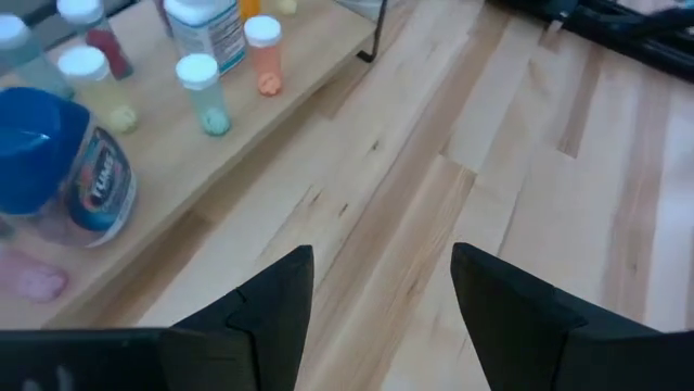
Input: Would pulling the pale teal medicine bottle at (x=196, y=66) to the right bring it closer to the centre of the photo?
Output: yes
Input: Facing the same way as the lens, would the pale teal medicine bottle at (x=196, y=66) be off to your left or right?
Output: left
